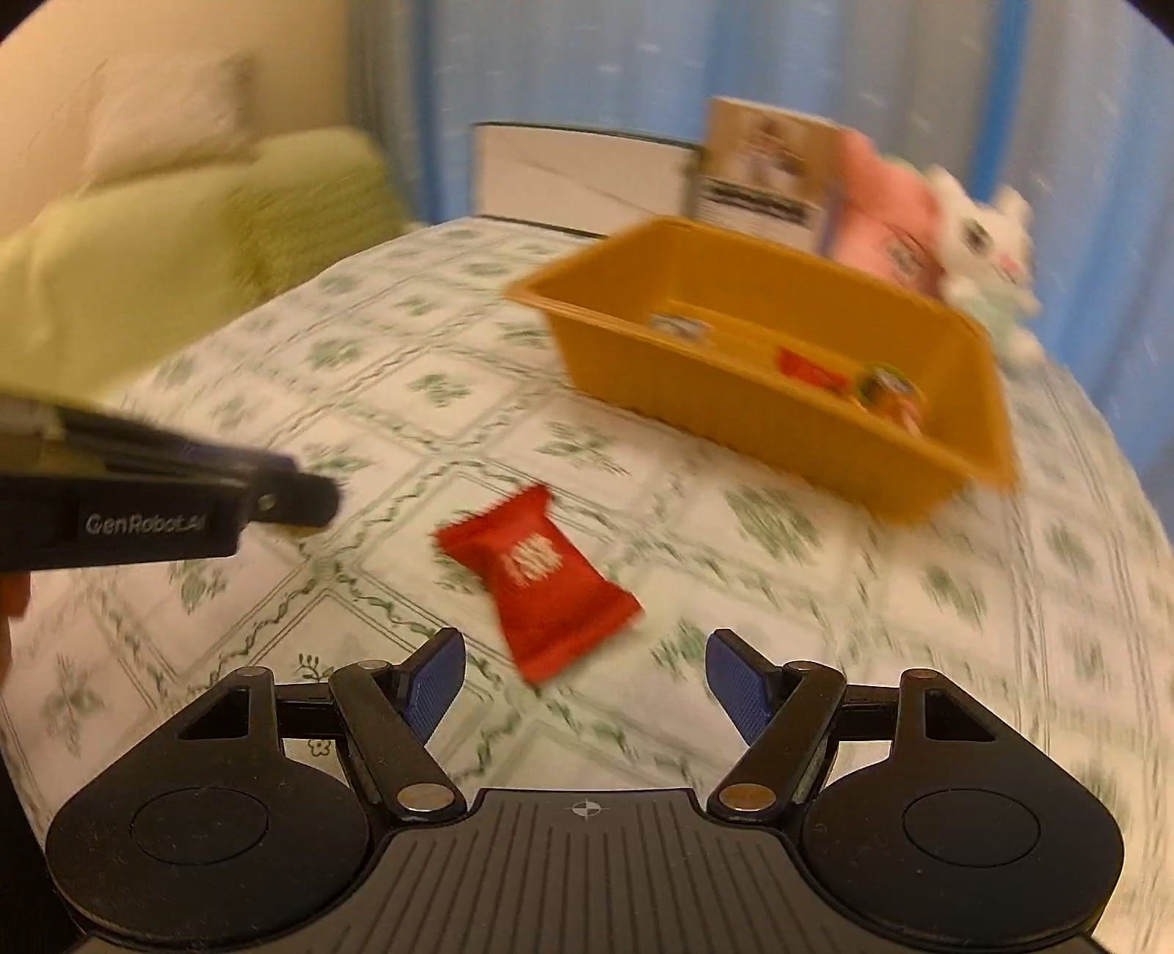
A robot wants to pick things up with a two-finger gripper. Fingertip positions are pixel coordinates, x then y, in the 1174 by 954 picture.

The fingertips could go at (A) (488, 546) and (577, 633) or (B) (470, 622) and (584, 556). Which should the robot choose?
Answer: B

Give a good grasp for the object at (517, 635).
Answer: [[456, 604], [599, 559]]

